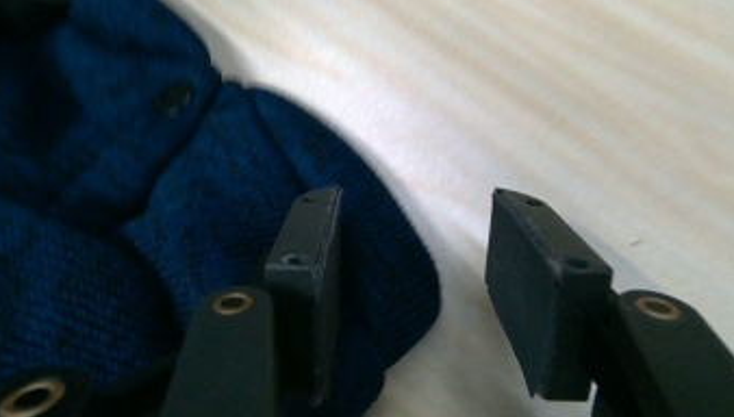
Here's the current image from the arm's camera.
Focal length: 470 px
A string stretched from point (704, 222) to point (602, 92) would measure 4 cm.
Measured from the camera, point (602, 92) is 13 cm away.
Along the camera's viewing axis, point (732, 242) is 12 cm out.
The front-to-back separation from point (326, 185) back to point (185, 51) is 2 cm.
